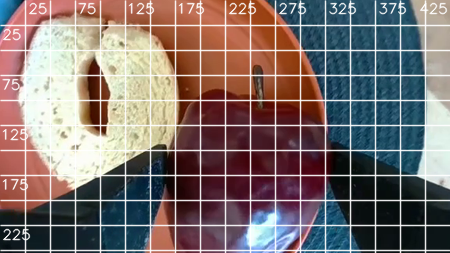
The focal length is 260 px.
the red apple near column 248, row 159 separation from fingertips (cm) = 2.5
